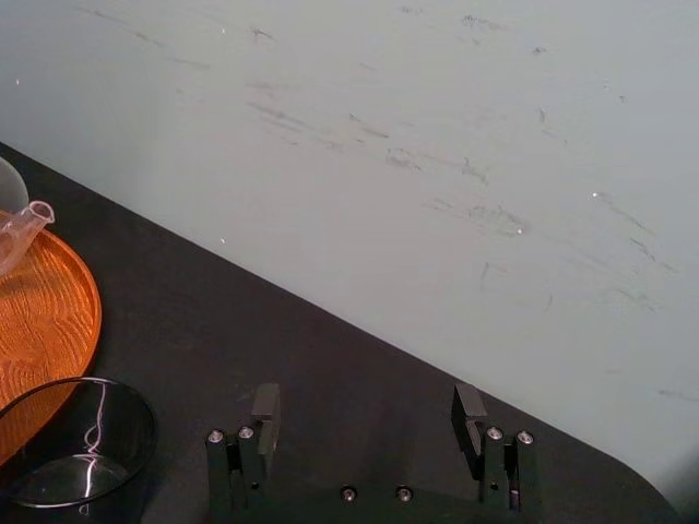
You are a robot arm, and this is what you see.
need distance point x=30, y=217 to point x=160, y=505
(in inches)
7.4in or so.
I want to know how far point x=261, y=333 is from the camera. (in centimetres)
Point x=261, y=333 sits about 38.0cm away.
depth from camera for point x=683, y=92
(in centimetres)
Estimated at 28.8cm.
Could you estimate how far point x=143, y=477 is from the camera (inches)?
Somewhere near 7.5in.
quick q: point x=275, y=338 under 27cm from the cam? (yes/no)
No.
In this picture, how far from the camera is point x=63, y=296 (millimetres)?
It's roughly 326mm from the lens.
